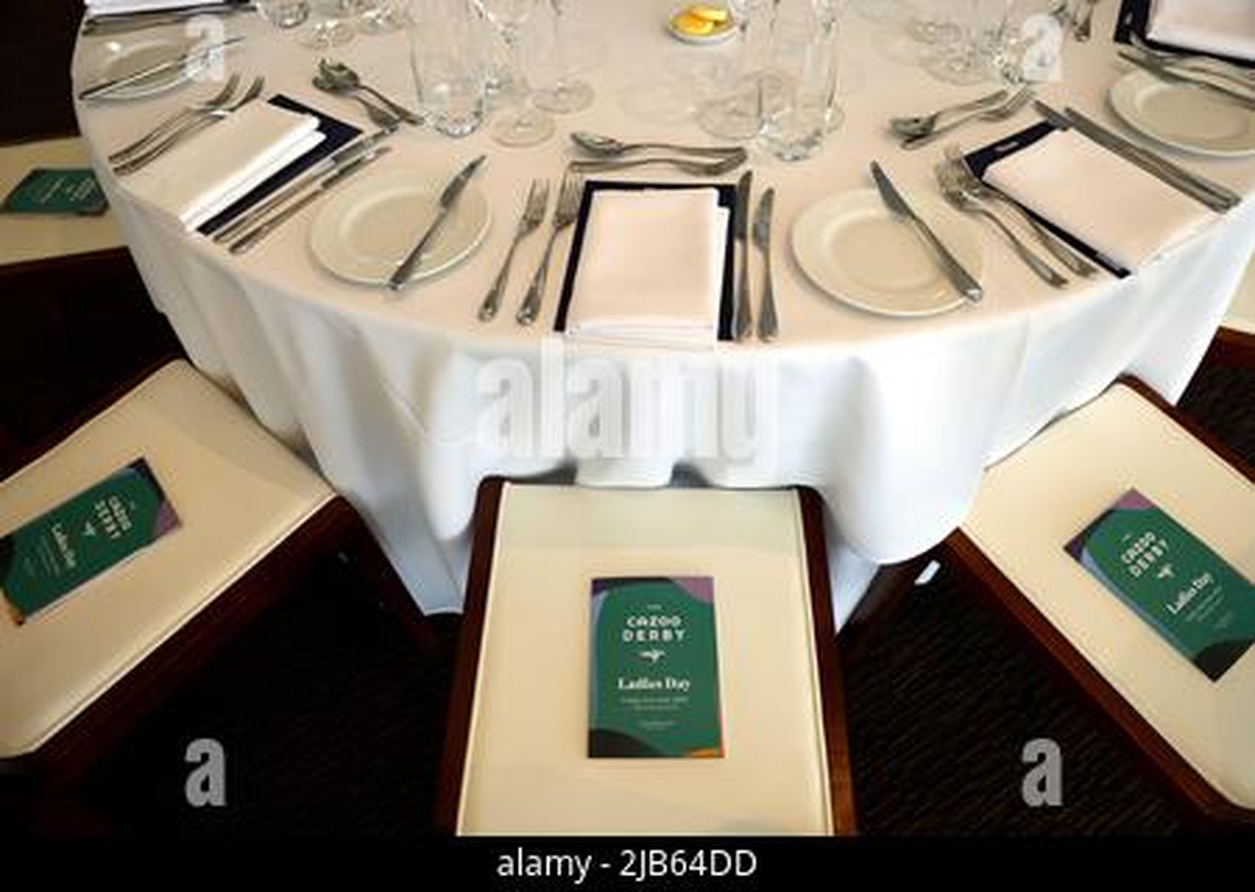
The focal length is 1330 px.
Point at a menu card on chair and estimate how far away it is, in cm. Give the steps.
Location: (653, 670)
Edges: (651, 578), (656, 756)
Size in the image = √((656 − 651)² + (756 − 578)²) = 178 px
Real size ≈ 18.7 cm
Depth = focal length × real size / size in the image = 1330 × 18.7 / 178 = 139.7 cm
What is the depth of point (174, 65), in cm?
159.8
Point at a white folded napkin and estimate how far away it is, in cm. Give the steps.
Location: (1100, 199)
Edges: (1002, 160), (1195, 232)
Size in the image = √((1195 − 1002)² + (232 − 160)²) = 206 px
Real size ≈ 21.4 cm
Depth = focal length × real size / size in the image = 1330 × 21.4 / 206 = 138.2 cm
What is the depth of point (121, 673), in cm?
146.0
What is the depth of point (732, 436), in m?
1.399
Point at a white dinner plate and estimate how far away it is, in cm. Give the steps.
Location: (882, 252)
Edges: (793, 238), (980, 271)
Size in the image = √((980 − 793)² + (271 − 238)²) = 190 px
Real size ≈ 19.1 cm
Depth = focal length × real size / size in the image = 1330 × 19.1 / 190 = 133.7 cm
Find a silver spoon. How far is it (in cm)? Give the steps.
Location: (640, 146)
Edges: (573, 140), (737, 151)
Size in the image = √((737 − 573)² + (151 − 140)²) = 164 px
Real size ≈ 18.1 cm
Depth = focal length × real size / size in the image = 1330 × 18.1 / 164 = 146.8 cm
